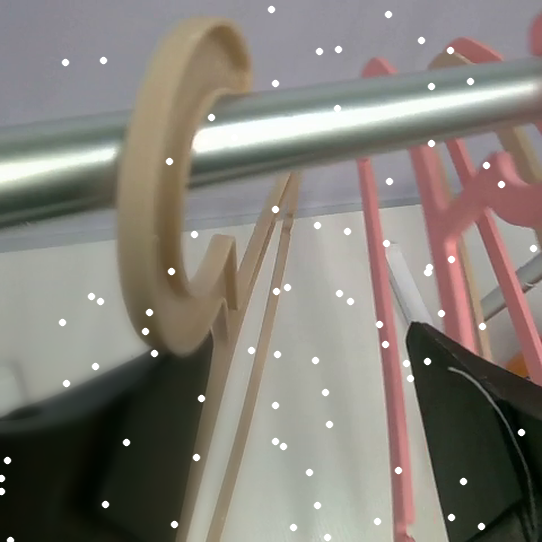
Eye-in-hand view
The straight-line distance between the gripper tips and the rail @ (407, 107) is 7.6cm.
